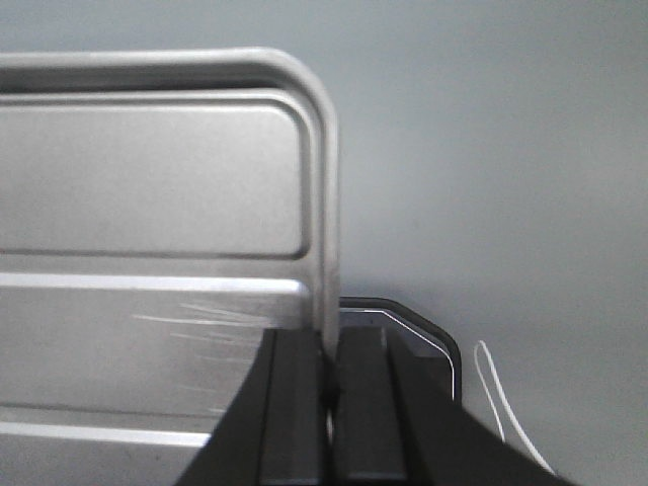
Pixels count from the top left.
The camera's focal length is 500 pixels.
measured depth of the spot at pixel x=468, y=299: 0.91 m
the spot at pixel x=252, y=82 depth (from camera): 0.13 m
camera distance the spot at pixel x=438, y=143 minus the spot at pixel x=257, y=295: 0.83 m
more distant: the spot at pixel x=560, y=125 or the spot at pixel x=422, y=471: The spot at pixel x=560, y=125
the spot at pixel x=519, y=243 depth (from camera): 0.91 m
